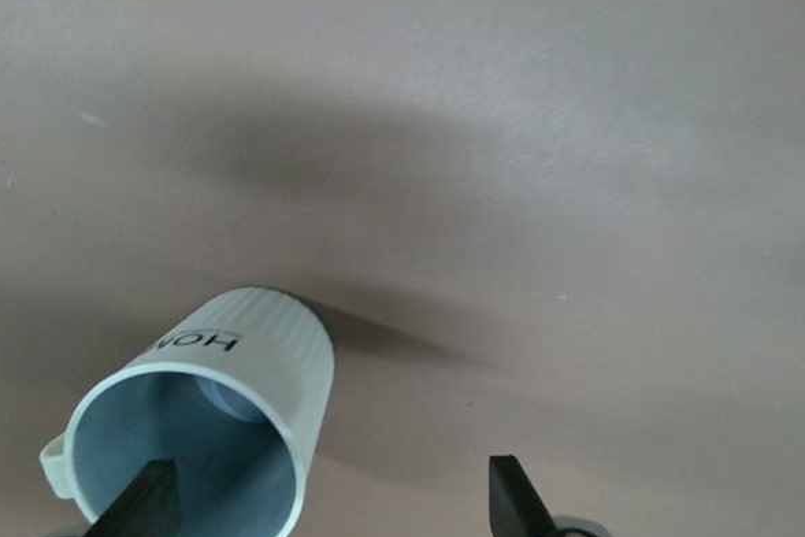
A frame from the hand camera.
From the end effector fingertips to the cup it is 11.9 centimetres.
